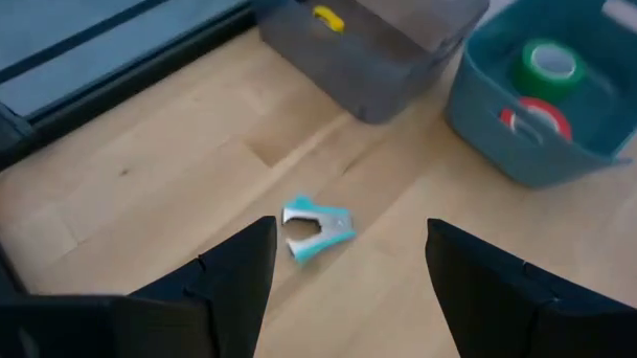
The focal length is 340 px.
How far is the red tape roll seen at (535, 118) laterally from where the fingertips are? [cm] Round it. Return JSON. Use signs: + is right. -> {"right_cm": 14}
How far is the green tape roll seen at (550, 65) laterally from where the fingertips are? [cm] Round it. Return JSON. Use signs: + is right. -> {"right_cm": 22}
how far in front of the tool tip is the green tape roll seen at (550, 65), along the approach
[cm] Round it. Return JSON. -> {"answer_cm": 26}
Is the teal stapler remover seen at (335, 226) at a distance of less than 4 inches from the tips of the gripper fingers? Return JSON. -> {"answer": false}
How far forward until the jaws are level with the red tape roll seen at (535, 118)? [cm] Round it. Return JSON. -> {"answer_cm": 14}
